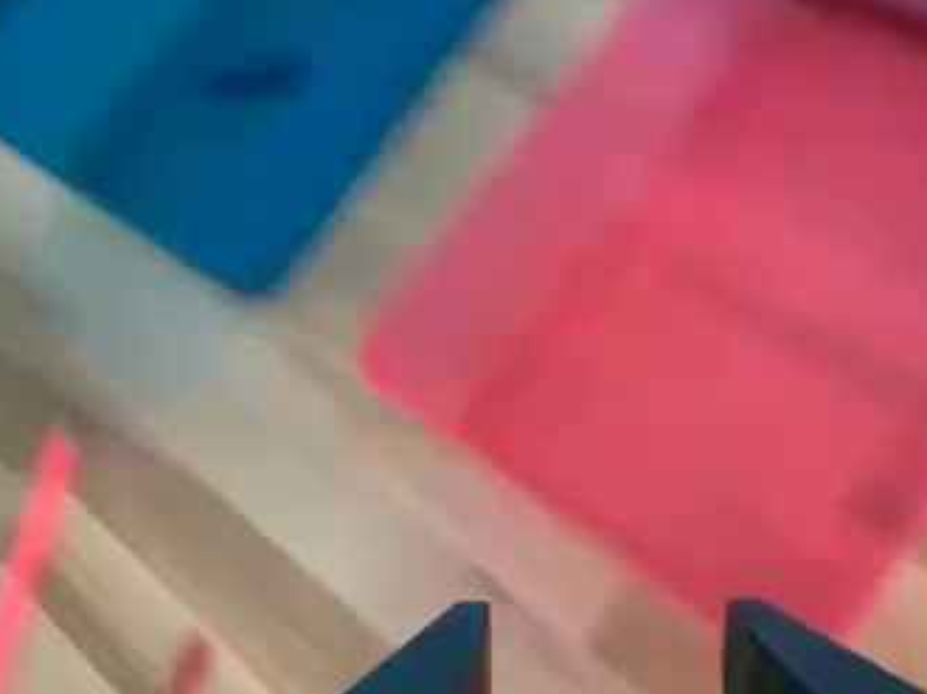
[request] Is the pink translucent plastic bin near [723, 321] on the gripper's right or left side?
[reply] Right
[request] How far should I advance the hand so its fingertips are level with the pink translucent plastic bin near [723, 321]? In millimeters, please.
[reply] 255 millimeters
